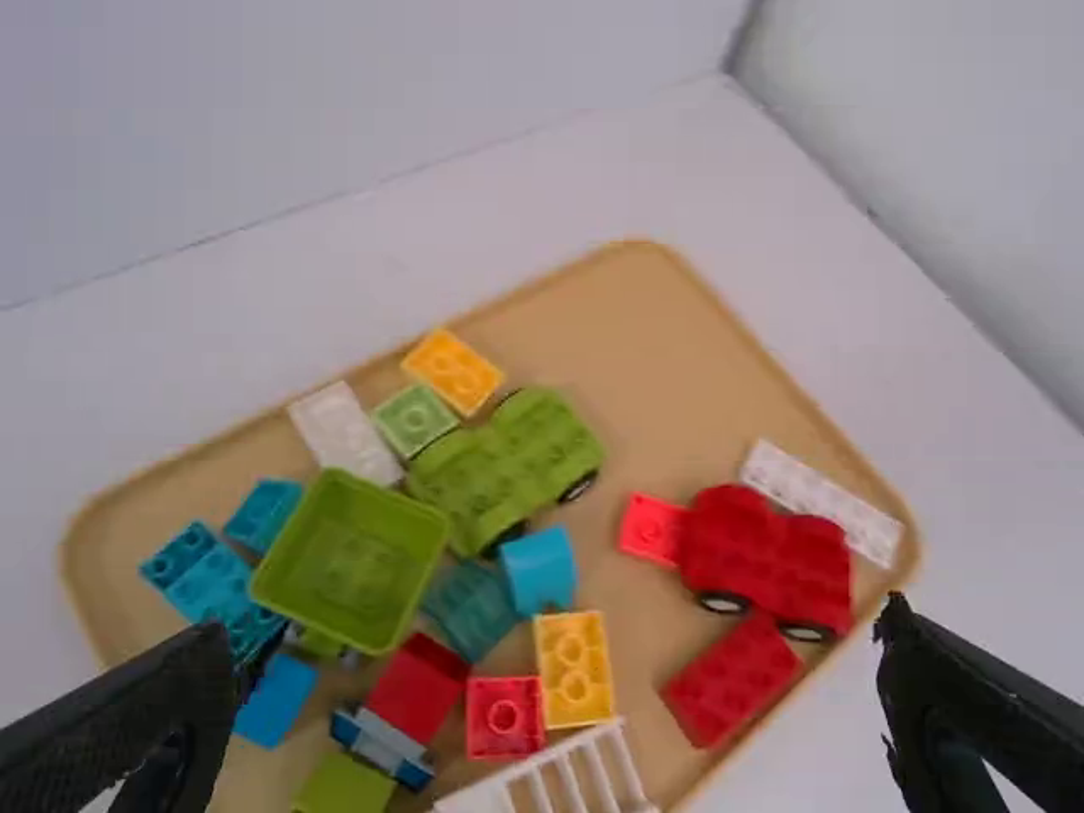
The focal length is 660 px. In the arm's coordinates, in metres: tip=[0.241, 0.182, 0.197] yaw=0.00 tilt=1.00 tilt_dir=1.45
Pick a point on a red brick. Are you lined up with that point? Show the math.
Red brick: at (503, 717)
Where the gripper would land if it went straight down: (458, 752)
Gap right in the picture ≈ 0.017 m
Gap up in the picture ≈ 0.013 m
Picture right, in the arm's axes = (cos(yaw), sin(yaw)) = (cos(0.00), sin(0.00)) = (1.000, 0.000)
Picture up, in the arm's axes = (-sin(yaw), cos(yaw)) = (0.000, 1.000)
Move = gap right × picture right + gap up × picture up = 0.017 × (1.000, 0.000) + 0.013 × (0.000, 1.000) = (0.017, 0.013) m
Target = tip + move = (0.241, 0.182) + (0.017, 0.013) = (0.258, 0.195) m
Length of the move = √(0.017² + 0.013²) = 0.021 m
Lined up (within 0.02 m)? 0.021 ≥ 0.02, so no
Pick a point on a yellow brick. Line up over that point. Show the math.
Yellow brick: at (575, 669)
Where the gripper would land if it went straight down: (458, 752)
Gap right in the picture ≈ 0.048 m
Gap up in the picture ≈ 0.033 m
Picture right, in the arm's axes = (cos(yaw), sin(yaw)) = (cos(0.00), sin(0.00)) = (1.000, 0.000)
Picture up, in the arm's axes = (-sin(yaw), cos(yaw)) = (0.000, 1.000)
Move = gap right × picture right + gap up × picture up = 0.048 × (1.000, 0.000) + 0.033 × (0.000, 1.000) = (0.048, 0.033) m
Target = tip + move = (0.241, 0.182) + (0.048, 0.033) = (0.289, 0.215) m
Length of the move = √(0.048² + 0.033²) = 0.058 m
Lined up already (within 0.02 m)? 0.058 ≥ 0.02, so no
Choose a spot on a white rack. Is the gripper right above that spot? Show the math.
White rack: at (549, 783)
Where the gripper would land if it went straight down: (458, 752)
Gap right in the picture ≈ 0.038 m
Gap up in the picture ≈ -0.012 m
Picture right, in the arm's axes = (cos(yaw), sin(yaw)) = (cos(0.00), sin(0.00)) = (1.000, 0.000)
Picture up, in the arm's axes = (-sin(yaw), cos(yaw)) = (0.000, 1.000)
Move = gap right × picture right + gap up × picture up = 0.038 × (1.000, 0.000) + (-0.012) × (0.000, 1.000) = (0.038, -0.012) m
Target = tip + move = (0.241, 0.182) + (0.038, -0.012) = (0.279, 0.170) m
Length of the move = √(0.038² + (-0.012)²) = 0.040 m
Lined up (within 0.02 m)? 0.040 ≥ 0.02, so no
